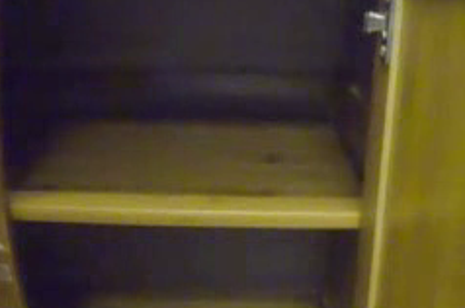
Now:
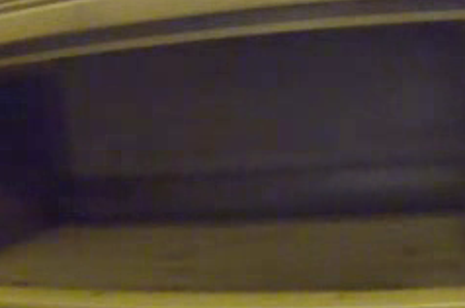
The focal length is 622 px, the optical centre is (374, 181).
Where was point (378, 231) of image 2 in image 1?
[242, 141]
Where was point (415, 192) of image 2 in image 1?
[280, 100]
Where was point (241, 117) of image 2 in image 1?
[111, 23]
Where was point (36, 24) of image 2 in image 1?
out of view
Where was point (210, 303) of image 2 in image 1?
[88, 205]
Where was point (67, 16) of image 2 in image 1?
out of view
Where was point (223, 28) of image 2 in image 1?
out of view
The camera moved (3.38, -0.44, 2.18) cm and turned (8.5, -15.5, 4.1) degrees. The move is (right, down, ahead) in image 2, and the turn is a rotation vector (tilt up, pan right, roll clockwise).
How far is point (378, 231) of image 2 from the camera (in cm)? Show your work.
In image 1: (242, 141)
Lens distortion: too large to triangulate
Estimated depth ~ 62.3 cm
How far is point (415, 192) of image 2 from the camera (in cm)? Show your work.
In image 1: (280, 100)
Lens distortion: too large to triangulate
Estimated depth ~ 78.7 cm
